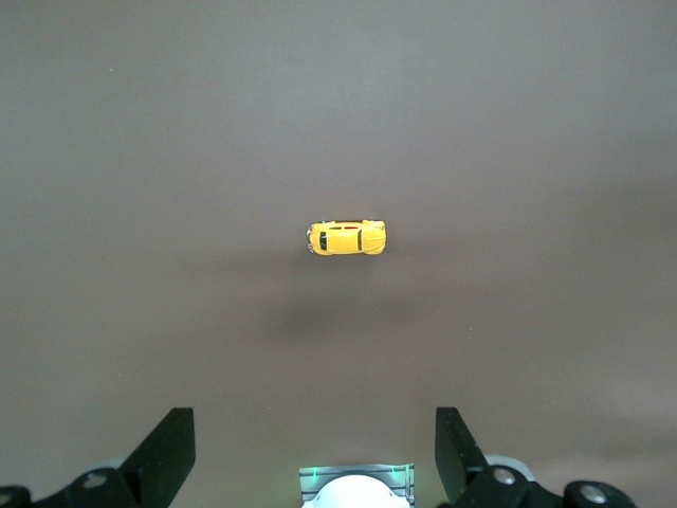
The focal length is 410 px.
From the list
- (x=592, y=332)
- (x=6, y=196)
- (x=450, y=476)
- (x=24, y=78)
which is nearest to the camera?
(x=450, y=476)

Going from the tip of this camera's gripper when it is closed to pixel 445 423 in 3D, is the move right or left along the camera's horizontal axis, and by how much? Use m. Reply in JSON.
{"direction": "right", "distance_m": 0.046}

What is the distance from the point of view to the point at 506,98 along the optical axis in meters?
0.543

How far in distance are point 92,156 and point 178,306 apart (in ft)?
0.786

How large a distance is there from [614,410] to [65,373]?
885mm

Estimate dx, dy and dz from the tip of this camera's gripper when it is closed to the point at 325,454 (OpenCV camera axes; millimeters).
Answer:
(-17, 265, 519)

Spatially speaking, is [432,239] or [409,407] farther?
[409,407]

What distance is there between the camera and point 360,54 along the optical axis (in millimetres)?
528

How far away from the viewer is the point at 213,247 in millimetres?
591

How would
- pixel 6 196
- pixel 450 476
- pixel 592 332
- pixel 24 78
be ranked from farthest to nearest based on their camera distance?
pixel 592 332 > pixel 6 196 > pixel 24 78 > pixel 450 476

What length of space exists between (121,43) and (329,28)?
26.8 cm

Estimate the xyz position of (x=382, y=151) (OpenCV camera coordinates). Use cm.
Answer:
(5.6, -14.6, 56.0)

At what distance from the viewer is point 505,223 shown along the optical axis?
58.6cm

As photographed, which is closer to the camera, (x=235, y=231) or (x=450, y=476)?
(x=450, y=476)

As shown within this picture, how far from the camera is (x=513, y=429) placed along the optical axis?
674mm

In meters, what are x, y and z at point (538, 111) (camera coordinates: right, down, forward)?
(0.265, -0.198, 0.548)

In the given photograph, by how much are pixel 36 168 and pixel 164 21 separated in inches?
10.54

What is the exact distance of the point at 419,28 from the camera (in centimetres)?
52.1

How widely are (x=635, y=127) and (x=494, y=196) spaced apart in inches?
8.16

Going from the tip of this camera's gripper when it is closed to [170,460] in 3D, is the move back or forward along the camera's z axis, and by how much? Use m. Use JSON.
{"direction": "back", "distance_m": 0.034}

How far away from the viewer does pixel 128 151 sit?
1.824 feet

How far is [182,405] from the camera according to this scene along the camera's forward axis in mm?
656

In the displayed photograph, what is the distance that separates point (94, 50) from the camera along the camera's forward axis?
1.717 feet

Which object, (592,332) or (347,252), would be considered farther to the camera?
(592,332)

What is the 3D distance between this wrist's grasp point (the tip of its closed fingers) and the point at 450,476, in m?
0.058

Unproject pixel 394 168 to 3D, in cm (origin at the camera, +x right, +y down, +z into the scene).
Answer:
(7.2, -12.4, 56.5)

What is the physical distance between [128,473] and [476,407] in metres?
0.643
